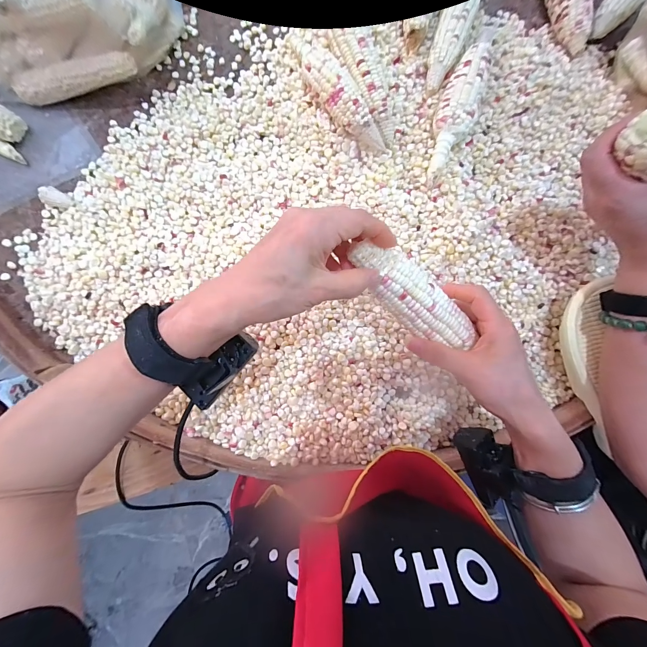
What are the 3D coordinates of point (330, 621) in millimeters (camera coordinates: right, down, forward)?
(3, 150, 146)

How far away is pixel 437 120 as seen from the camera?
1.219ft

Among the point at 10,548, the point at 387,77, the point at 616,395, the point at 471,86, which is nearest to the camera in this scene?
the point at 10,548

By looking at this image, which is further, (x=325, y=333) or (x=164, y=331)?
(x=325, y=333)

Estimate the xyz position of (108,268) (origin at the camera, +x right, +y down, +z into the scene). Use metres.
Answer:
(-0.282, -0.072, 0.380)

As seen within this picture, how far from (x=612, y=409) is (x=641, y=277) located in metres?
0.145

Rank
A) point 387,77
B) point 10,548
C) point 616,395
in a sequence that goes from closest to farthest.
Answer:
point 10,548 < point 616,395 < point 387,77

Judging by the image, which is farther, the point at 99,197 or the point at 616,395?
the point at 99,197

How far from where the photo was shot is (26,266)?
0.391 metres

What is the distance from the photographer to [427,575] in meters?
0.172

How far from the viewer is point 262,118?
0.415m

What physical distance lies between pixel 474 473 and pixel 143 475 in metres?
0.429

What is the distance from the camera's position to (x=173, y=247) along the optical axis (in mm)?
390

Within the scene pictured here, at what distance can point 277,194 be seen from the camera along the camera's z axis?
39.7 cm

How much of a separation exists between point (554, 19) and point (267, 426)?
2.333 feet

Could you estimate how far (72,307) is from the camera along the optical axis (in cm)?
37.0

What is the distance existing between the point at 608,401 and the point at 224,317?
41.2 cm

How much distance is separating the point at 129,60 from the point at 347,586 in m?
0.602

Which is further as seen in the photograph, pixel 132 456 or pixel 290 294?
pixel 132 456

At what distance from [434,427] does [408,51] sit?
0.515 metres

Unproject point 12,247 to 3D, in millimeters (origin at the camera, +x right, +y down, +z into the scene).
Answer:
(-423, -103, 396)

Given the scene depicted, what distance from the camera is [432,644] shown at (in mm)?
151

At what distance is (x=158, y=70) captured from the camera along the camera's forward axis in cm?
44.0
